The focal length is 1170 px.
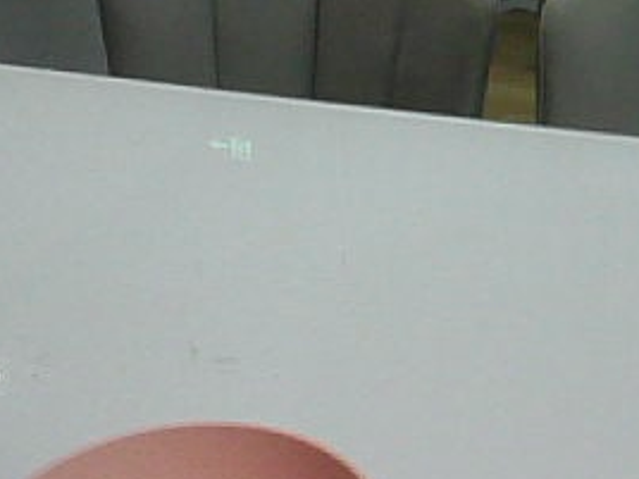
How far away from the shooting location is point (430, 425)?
1.785 ft

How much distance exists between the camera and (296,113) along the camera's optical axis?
93.8cm

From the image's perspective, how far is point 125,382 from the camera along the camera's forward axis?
0.58m

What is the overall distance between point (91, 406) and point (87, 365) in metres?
0.04

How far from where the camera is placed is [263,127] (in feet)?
2.99

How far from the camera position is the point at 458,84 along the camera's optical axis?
50.57 inches

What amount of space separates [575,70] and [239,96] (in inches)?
16.24

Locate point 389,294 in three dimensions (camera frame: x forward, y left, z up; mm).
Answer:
(662, -40, -31)

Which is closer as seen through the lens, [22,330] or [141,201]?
[22,330]

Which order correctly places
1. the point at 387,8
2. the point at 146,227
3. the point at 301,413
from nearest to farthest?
the point at 301,413, the point at 146,227, the point at 387,8

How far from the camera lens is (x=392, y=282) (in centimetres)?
67.7

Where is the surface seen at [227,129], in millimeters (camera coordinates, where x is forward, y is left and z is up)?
(907, 69, 83)

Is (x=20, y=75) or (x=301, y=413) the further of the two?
(x=20, y=75)

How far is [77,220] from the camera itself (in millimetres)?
760

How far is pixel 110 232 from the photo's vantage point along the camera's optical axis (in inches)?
29.30

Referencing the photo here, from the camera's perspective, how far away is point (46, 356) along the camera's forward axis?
0.61 meters

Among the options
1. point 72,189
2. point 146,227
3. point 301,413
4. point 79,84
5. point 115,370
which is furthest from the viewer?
point 79,84

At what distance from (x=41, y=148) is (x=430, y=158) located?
11.03 inches

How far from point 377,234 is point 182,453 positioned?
313 millimetres

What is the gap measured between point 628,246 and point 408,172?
17.7 centimetres

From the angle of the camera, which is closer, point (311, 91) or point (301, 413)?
point (301, 413)

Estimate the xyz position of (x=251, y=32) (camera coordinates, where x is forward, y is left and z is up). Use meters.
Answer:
(1.443, 0.080, 0.248)
